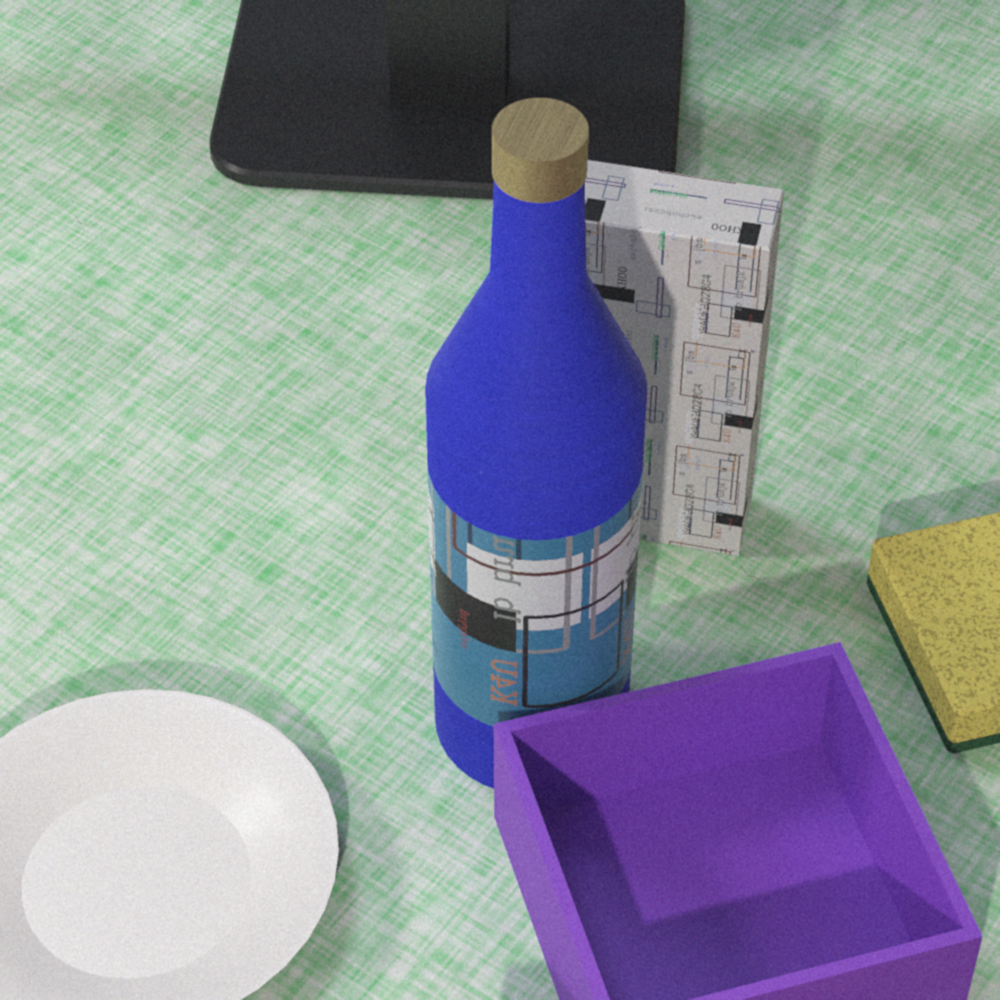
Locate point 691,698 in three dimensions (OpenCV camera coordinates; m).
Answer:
(0.071, 0.074, 1.008)

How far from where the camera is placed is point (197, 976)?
0.98 m

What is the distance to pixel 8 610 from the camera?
1.10m

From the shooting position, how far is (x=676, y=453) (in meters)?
1.08

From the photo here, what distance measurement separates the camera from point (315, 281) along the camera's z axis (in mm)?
1230

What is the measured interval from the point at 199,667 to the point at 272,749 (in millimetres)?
66

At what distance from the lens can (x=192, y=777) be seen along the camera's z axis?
1040 mm

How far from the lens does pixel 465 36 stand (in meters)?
1.26

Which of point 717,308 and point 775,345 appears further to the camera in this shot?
point 775,345

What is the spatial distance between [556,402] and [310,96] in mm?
450

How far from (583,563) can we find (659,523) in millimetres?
176

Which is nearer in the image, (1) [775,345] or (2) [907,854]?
(2) [907,854]

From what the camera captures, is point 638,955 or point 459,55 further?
point 459,55

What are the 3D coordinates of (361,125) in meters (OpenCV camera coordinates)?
(-0.065, -0.177, 1.286)

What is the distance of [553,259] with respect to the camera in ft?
2.83

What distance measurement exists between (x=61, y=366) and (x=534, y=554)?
0.34 meters

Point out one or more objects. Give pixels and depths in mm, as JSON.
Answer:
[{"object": "plate", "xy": [156, 850], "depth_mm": 1021}]

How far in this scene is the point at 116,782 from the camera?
3.413 ft
